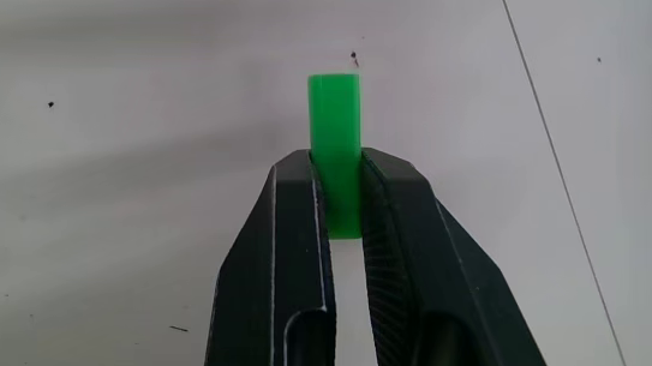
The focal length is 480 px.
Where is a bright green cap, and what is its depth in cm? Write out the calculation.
Location: (333, 93)
Edge pixels: (333, 74), (338, 237)
Size in the image = sqrt((338 - 333)**2 + (237 - 74)**2) = 163 px
Actual size ~ 3.2 cm
Distance from the camera = focal length * actual size / size in the image = 480 * 3.2 / 163 = 9.4 cm
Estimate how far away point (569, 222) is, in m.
0.21
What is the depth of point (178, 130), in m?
0.15
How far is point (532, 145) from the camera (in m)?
0.21
